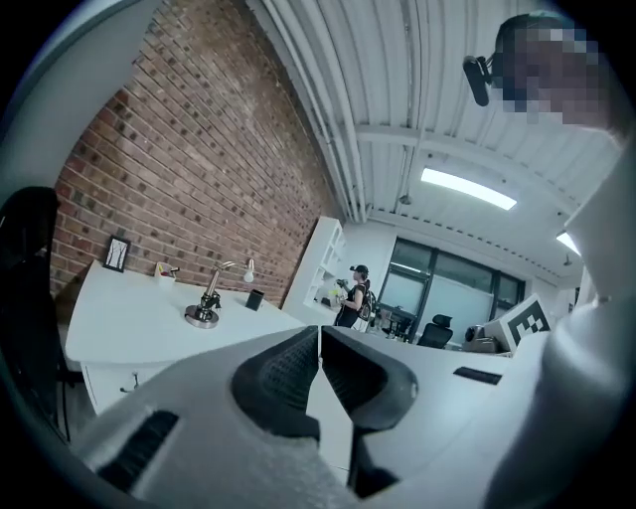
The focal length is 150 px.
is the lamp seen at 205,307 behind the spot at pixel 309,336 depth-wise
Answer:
Yes.
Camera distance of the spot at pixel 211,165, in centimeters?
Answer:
70.7
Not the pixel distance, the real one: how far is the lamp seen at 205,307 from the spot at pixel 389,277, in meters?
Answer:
3.210
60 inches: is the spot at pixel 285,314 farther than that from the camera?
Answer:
No.
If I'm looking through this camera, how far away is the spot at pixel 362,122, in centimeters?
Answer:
140.0
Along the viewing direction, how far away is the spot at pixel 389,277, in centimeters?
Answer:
302.0
